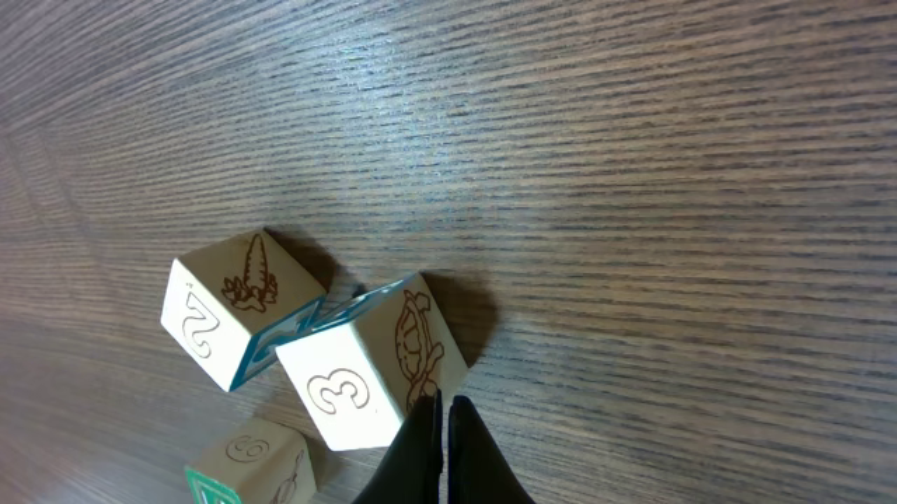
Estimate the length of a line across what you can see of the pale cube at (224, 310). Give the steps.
Physical size ~ 3.9 cm
Edge pixels: (184, 349), (285, 252)
Apparent size = sqrt((285 - 184)**2 + (349 - 252)**2) = 140 px
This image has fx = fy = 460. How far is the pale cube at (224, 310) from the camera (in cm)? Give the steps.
Distance from the camera = focal length * physical size / apparent size = 460 * 3.9 / 140 = 12.8 cm
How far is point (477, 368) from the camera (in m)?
0.120
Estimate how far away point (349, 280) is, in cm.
13.1
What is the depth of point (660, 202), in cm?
8.6
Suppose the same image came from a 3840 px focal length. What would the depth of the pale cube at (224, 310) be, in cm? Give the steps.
Distance from the camera = focal length * physical size / apparent size = 3840 * 3.9 / 140 = 107.0 cm
